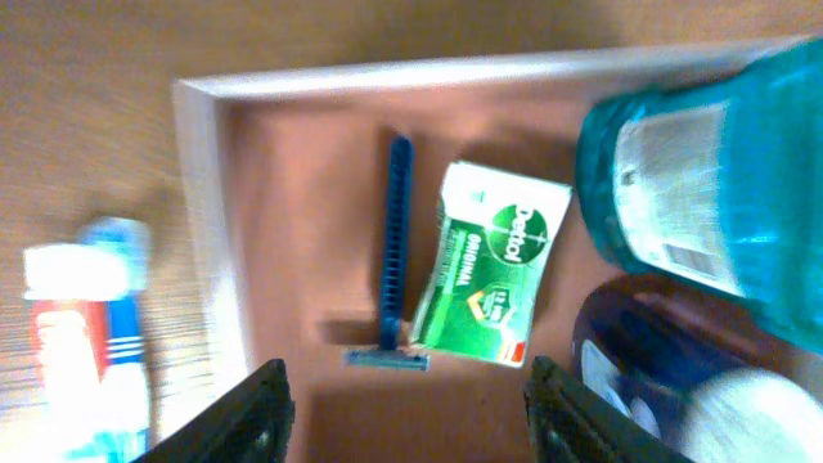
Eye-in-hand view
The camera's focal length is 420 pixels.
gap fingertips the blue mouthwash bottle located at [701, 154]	0.107 m
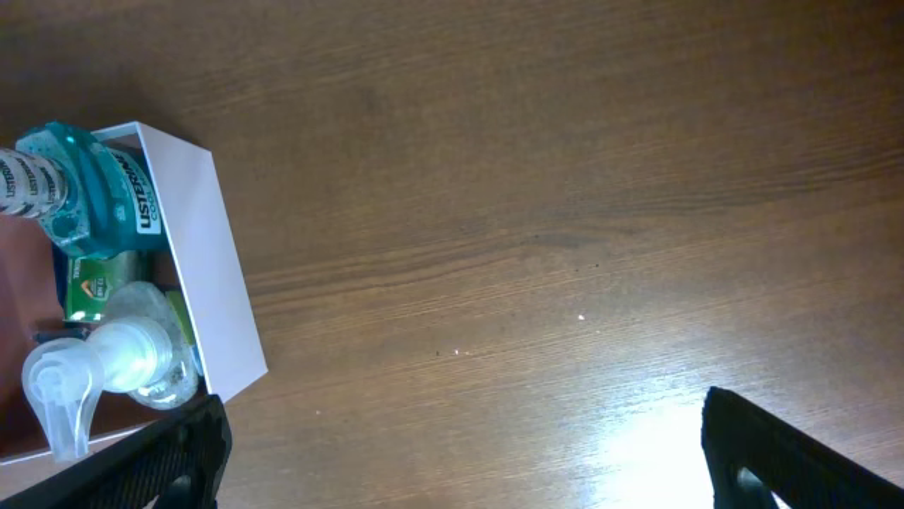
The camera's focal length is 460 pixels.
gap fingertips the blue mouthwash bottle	0.260 m
